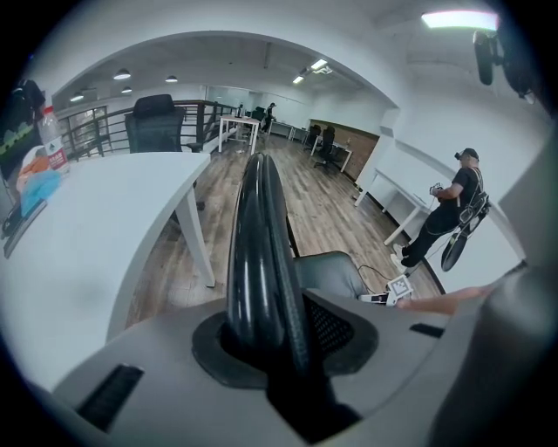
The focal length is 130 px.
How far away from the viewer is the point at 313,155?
4574 mm

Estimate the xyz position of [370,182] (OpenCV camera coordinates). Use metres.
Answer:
(1.523, -0.758, 1.960)

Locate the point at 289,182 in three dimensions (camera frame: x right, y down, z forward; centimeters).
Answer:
(13.5, -76.2, 221.2)

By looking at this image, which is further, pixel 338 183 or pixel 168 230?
pixel 338 183

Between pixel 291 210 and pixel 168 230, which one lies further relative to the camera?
pixel 291 210

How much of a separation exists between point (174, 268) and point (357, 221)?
2.271 metres

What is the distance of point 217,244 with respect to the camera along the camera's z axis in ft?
3.366

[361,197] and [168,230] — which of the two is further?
[361,197]

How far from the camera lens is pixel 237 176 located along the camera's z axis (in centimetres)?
189.5

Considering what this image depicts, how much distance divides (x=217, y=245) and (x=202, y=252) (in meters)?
0.520

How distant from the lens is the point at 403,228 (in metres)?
1.396

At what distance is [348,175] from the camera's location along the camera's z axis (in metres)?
3.734

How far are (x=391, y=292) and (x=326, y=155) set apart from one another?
3655 mm

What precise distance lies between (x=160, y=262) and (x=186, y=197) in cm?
87.8

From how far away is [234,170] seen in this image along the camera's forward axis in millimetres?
2025

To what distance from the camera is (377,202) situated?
108.41 inches

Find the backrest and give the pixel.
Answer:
(257, 254)

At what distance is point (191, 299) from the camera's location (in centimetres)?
70.5
